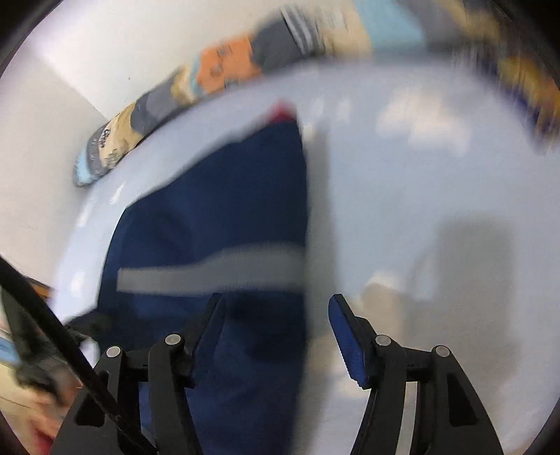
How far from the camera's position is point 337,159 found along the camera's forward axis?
0.226 meters

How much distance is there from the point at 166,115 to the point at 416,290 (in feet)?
2.398

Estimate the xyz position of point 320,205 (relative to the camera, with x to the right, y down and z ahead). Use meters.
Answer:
(0.045, -0.034, 0.211)

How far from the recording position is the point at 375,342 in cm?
6.8

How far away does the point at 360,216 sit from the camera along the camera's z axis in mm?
189

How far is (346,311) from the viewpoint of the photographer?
90 mm

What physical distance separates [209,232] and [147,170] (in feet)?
1.302

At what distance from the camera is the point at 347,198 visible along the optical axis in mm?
202

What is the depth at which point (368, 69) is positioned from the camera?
0.290 metres

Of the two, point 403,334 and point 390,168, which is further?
point 390,168

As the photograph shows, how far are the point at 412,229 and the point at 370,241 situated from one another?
42 mm

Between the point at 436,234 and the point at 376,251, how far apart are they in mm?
60

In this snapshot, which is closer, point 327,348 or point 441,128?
point 327,348

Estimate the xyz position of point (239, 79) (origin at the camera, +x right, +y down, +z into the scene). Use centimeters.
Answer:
(-9.1, -40.2, 42.3)

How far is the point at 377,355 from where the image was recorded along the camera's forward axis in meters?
0.062

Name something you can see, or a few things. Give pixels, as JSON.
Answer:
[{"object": "white wall", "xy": [88, 53]}]

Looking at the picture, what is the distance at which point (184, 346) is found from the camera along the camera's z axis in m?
0.071

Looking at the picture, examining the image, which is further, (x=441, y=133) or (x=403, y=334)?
(x=441, y=133)
